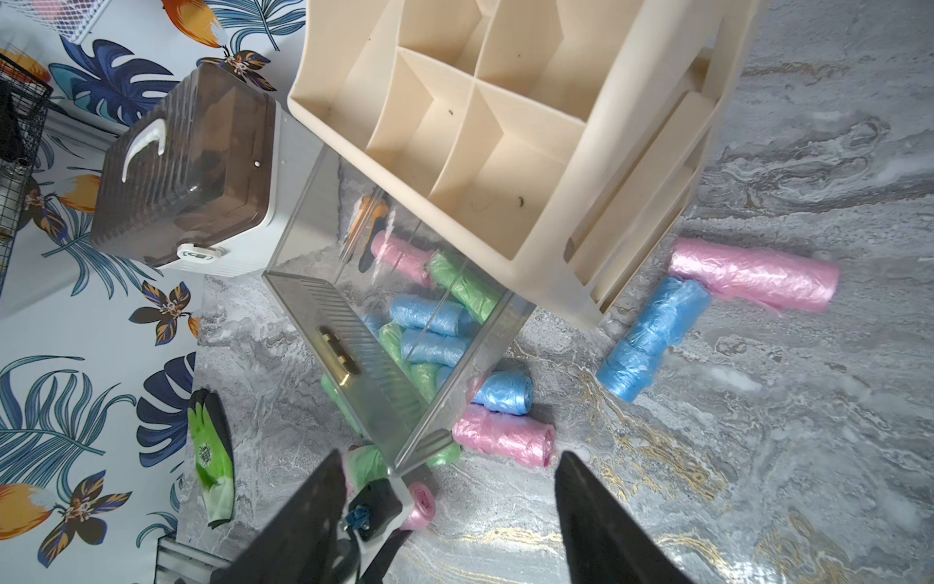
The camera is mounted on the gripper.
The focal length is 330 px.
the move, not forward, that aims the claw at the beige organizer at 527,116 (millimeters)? Right by 28 mm, then up by 86 mm.
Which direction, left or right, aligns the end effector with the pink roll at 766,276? Right.
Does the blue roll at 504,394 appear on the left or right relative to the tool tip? Right.
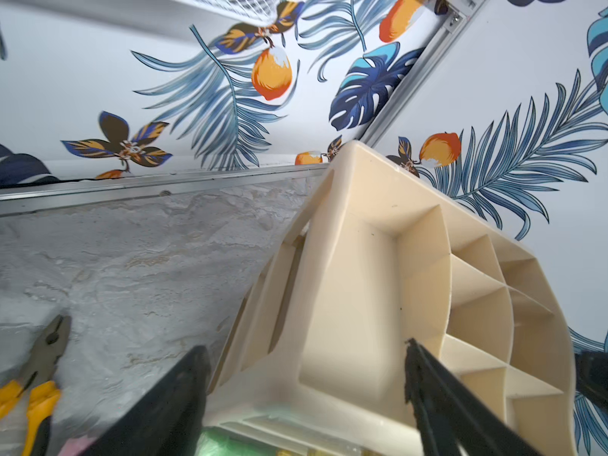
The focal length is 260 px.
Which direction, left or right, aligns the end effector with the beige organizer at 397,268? Right.
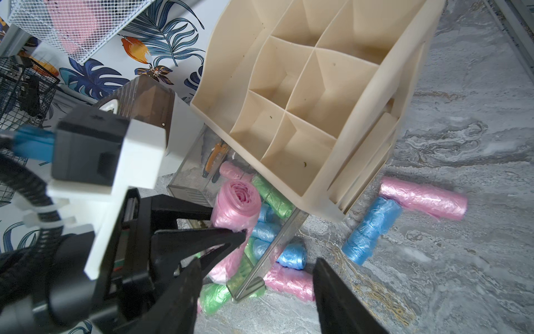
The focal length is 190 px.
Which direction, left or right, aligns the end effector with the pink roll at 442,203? Right.
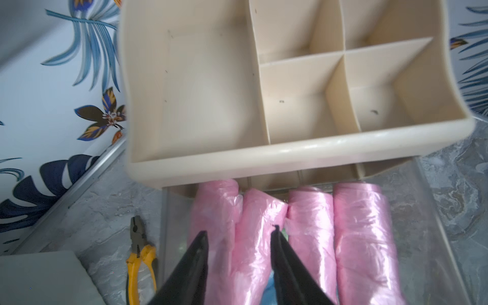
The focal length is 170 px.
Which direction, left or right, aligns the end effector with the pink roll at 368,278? Right.
